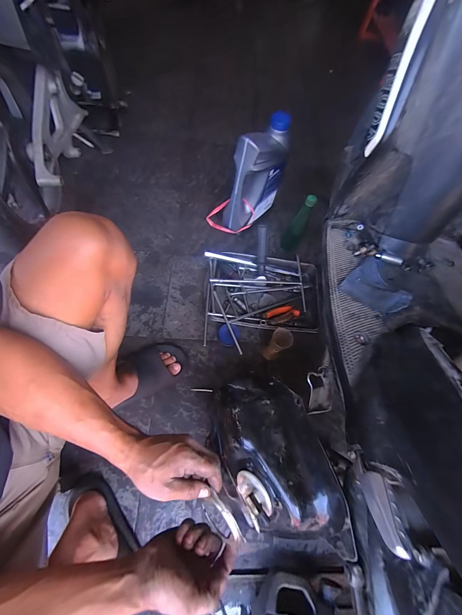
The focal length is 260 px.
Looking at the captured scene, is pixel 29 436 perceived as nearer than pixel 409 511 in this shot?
No

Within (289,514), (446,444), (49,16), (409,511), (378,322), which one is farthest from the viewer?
(49,16)

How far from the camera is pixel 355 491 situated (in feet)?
1.19

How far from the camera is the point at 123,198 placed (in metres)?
0.94

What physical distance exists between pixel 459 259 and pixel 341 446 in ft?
1.83

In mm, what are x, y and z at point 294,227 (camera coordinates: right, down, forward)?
(208, -261, 842)

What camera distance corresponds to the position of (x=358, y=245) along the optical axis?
2.019 feet

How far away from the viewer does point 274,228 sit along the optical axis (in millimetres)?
967

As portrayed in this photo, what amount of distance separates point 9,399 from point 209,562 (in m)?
0.35

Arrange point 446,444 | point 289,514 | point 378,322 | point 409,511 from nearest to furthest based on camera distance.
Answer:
1. point 446,444
2. point 409,511
3. point 289,514
4. point 378,322

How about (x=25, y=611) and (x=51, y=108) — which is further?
(x=51, y=108)

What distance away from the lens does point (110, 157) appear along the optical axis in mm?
1023

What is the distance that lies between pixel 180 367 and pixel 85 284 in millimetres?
389

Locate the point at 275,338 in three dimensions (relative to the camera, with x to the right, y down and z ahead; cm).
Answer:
(11.5, 8.1, 66.6)

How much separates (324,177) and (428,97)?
0.74 meters

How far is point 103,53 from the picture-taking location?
38.87 inches

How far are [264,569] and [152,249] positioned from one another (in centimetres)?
88.6

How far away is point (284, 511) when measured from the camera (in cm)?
38.8

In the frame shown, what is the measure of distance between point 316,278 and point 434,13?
1.869 feet

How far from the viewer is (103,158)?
1.02 m

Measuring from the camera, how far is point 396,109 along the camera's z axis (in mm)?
417

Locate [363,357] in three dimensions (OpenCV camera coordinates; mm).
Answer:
(226, 86, 444)

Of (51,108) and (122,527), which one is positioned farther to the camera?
(51,108)
